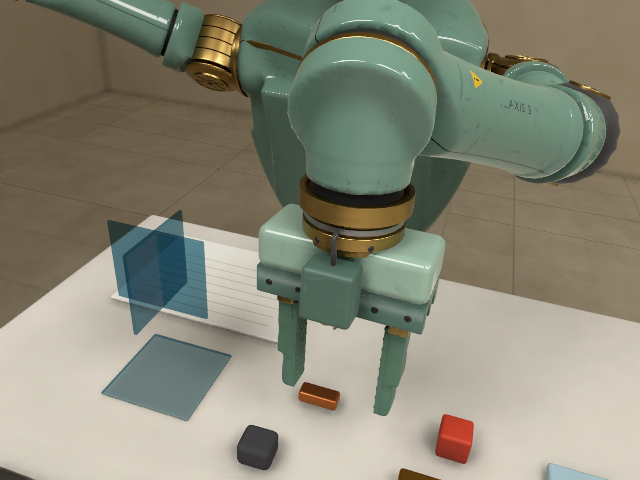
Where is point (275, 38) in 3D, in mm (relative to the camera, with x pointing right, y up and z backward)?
(-66, 300, -800)

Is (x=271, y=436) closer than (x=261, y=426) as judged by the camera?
Yes

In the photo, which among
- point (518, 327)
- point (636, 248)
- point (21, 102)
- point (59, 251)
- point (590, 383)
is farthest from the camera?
point (21, 102)

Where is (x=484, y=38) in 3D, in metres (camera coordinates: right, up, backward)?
(0.231, 0.282, -0.753)

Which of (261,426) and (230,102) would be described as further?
(230,102)

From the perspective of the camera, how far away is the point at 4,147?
9.504 ft

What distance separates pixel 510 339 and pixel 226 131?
9.740 feet

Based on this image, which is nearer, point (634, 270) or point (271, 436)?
point (271, 436)

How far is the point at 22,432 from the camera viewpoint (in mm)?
437

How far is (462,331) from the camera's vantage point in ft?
1.913

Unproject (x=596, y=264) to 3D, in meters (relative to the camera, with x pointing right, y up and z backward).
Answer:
(1.145, -0.101, -2.225)

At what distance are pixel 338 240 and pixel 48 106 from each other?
363.1cm

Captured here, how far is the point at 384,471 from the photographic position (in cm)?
42.6

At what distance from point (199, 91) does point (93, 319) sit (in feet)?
10.971

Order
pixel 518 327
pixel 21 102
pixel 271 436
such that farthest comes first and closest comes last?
pixel 21 102 > pixel 518 327 > pixel 271 436

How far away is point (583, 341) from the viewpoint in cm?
58.1

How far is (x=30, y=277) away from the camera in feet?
6.247

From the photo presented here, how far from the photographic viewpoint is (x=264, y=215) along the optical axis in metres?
2.414

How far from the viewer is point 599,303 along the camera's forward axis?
1.985 m

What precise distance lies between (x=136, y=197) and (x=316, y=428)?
2227mm

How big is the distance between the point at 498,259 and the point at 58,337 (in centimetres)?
194.9

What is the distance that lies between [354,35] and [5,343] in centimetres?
46.2

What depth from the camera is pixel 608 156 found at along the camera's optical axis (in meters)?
0.479
